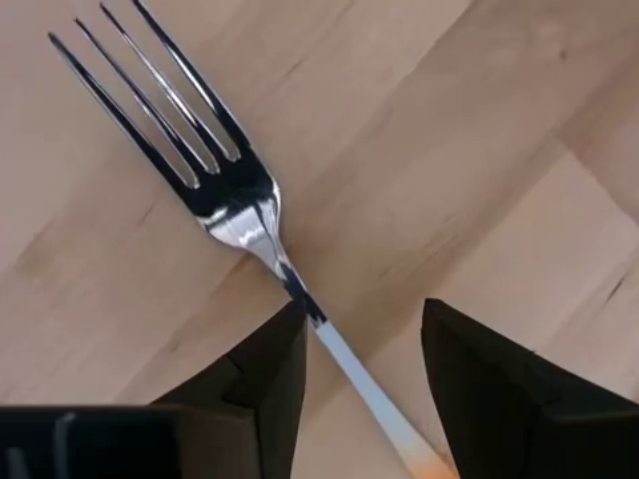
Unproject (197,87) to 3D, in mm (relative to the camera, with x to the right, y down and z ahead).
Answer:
(-34, -42, 120)

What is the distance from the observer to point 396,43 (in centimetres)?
12.4

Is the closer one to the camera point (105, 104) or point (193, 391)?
point (193, 391)

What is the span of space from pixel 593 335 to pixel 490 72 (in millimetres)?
93

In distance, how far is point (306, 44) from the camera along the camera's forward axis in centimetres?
12.2

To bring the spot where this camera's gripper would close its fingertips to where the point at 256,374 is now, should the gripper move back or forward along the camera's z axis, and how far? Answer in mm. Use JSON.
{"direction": "back", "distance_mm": 42}

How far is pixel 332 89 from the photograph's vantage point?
0.124 metres

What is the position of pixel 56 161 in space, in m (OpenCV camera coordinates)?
(-0.072, -0.021, 0.120)

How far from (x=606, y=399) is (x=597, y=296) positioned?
0.096m

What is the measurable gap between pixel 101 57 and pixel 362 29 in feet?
0.236

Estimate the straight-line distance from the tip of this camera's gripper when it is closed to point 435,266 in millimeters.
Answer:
36

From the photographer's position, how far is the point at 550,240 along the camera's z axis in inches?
5.36

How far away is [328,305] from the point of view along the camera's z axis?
0.132 metres

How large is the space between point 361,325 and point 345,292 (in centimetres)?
1.2

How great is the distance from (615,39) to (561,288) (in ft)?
0.258

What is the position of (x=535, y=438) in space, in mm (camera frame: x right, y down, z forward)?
(30, 28, 59)

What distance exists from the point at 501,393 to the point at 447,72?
9.4 centimetres

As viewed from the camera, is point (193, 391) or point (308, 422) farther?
point (308, 422)

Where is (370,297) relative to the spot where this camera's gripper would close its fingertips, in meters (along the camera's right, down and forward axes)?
(0.003, -0.001, 0.024)

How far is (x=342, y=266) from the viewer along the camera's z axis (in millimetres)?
131

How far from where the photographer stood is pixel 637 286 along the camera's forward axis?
0.141 metres

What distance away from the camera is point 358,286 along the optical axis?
13.2cm

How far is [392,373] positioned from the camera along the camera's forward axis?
5.40 inches

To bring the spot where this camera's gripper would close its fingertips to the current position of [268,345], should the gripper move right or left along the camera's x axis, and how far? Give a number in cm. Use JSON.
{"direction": "left", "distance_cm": 2.2}
